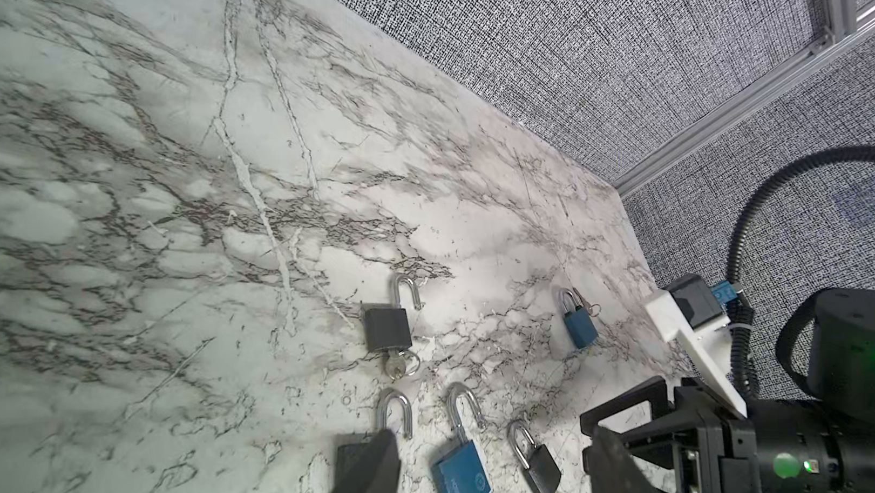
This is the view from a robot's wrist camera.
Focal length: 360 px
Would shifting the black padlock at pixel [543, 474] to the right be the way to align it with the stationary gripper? No.
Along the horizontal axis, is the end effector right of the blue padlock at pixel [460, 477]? Yes.
